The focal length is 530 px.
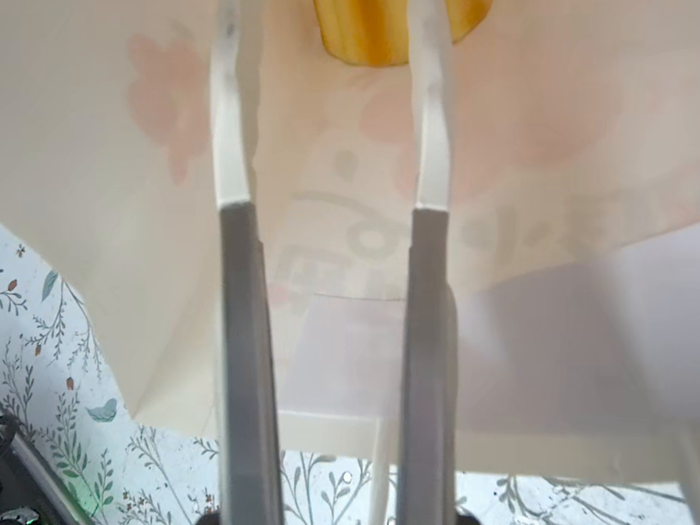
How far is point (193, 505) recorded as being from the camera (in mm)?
301

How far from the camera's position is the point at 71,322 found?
0.371 meters

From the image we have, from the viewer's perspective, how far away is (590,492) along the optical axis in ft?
0.722

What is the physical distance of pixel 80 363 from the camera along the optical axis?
359mm
